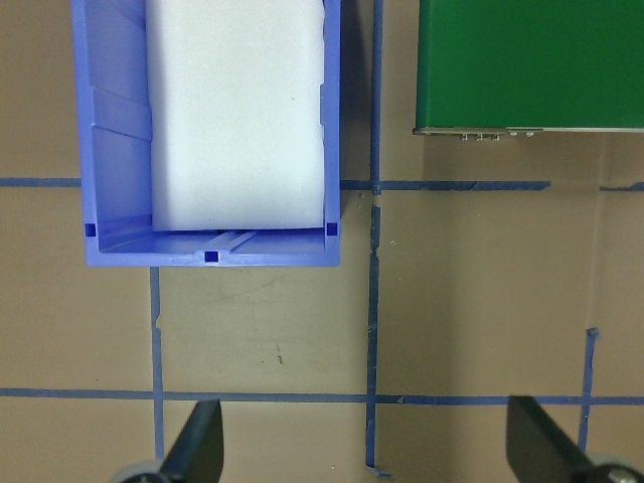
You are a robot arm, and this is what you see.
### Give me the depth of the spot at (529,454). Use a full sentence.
The range from the camera to the spot at (529,454) is 4.9 inches.

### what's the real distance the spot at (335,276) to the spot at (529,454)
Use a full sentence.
A straight line from the spot at (335,276) to the spot at (529,454) would be 13.8 inches long.

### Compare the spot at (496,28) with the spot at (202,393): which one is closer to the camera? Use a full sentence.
The spot at (496,28) and the spot at (202,393) differ in depth, and the closer of them is the spot at (496,28).

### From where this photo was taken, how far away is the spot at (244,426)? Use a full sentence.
The camera sees the spot at (244,426) at a depth of 19.4 inches.

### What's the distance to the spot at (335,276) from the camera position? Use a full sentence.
The spot at (335,276) is at a depth of 18.6 inches.

